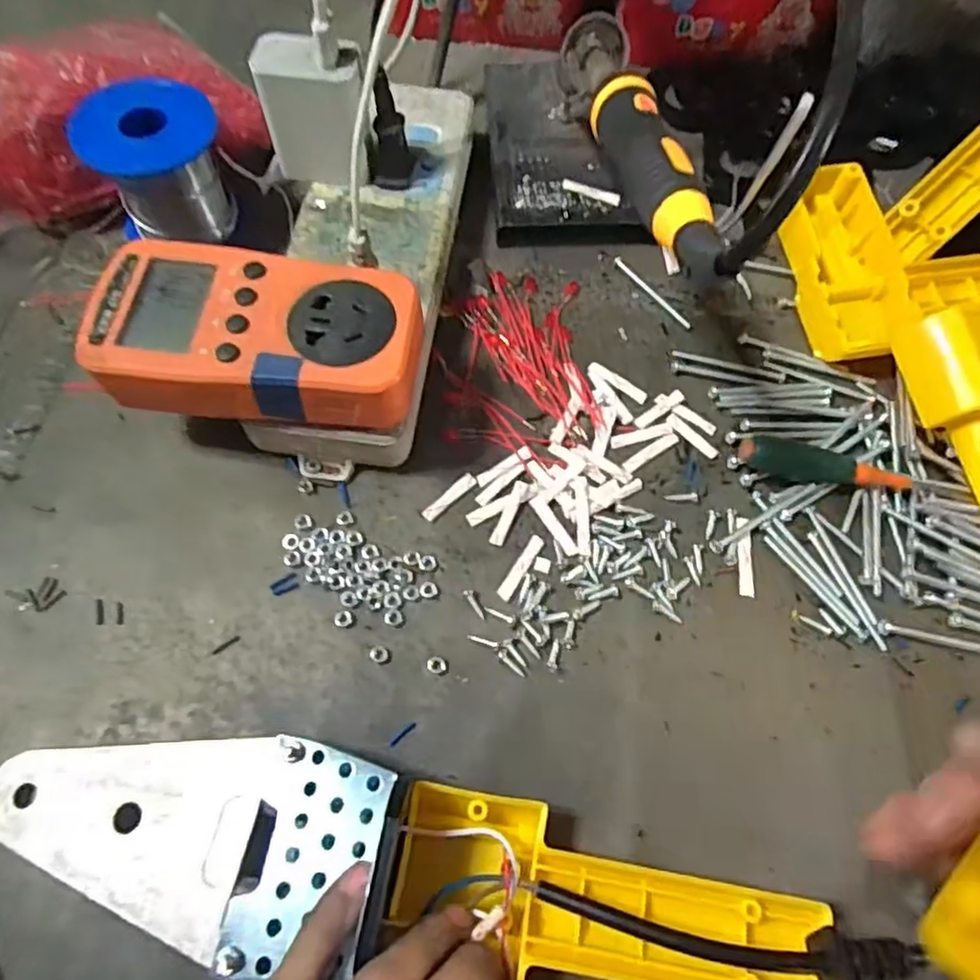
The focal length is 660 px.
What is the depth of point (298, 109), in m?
0.30
